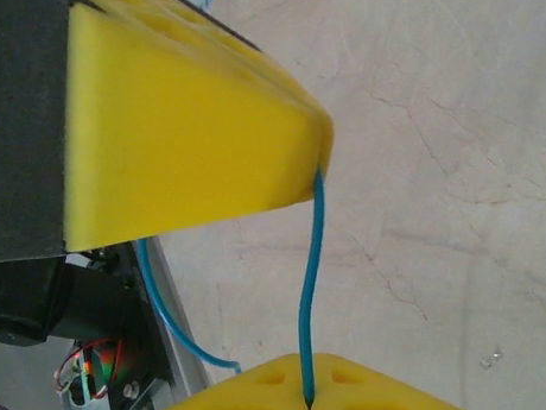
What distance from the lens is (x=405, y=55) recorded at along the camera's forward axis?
1.044ft

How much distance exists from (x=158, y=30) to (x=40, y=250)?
40 millimetres

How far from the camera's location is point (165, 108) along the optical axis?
6.5 centimetres

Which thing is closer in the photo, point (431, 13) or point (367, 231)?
point (367, 231)

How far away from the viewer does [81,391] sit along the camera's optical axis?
1.415ft

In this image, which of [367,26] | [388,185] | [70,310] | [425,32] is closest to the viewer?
[388,185]

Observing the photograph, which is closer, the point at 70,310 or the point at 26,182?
the point at 26,182

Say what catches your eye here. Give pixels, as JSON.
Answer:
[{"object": "thin blue cable", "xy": [310, 272]}]

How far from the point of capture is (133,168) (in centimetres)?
6.7

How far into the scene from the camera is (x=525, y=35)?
10.16 inches

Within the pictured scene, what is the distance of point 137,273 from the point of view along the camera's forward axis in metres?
0.452

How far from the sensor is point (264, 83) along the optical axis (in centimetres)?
7.6

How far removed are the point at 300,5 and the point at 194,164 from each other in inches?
15.99

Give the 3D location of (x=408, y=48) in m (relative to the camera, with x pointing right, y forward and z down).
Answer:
(0.095, 0.318, -0.109)

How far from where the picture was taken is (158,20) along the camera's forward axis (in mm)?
79

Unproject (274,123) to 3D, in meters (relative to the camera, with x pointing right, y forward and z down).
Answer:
(0.000, 0.072, -0.013)

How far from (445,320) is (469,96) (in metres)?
0.132

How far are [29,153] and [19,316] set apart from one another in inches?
12.76
